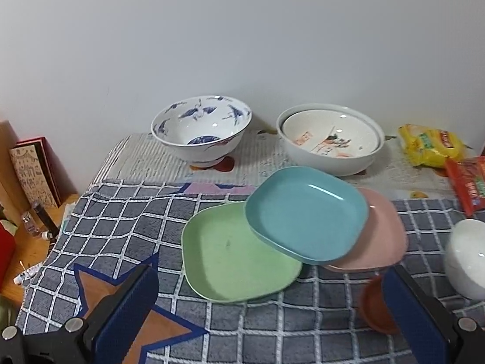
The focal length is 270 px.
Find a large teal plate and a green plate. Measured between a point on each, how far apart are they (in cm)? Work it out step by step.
Large teal plate: at (307, 213), depth: about 35.4 cm
Green plate: at (229, 266), depth: about 33.1 cm
Difference across the image: about 12.1 cm
Depth difference = 35.4 - 33.1 = 2.3 cm
Straight-line distance = sqrt(difference across the image^2 + depth difference^2) = sqrt(12.1^2 + 2.3^2) = 12.3 cm
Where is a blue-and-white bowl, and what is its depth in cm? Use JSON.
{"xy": [198, 128], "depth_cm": 52.3}
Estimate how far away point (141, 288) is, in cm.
8.7
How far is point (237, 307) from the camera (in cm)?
28.4
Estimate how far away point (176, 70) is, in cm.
48.2
